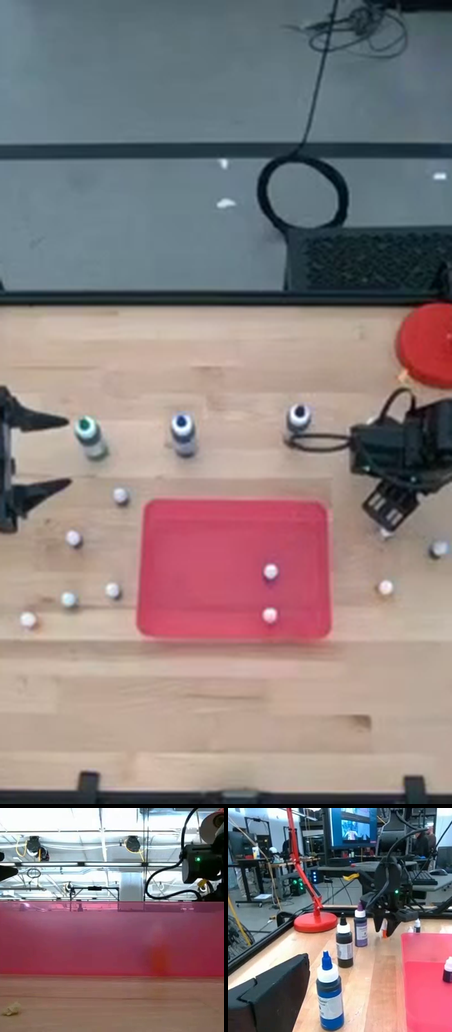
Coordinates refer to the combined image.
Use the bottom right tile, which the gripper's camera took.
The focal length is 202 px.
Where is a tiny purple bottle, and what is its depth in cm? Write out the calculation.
Position in the image: (448, 970)
Edge pixels: (447, 982), (449, 956)
Apparent size = √((449 − 447)² + (982 − 956)²) = 26 px
True size ≈ 5.0 cm
Depth = focal length × true size / apparent size = 202 × 5.0 / 26 = 38.8 cm
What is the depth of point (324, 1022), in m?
0.291
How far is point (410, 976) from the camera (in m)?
0.414
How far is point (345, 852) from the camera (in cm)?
139.2
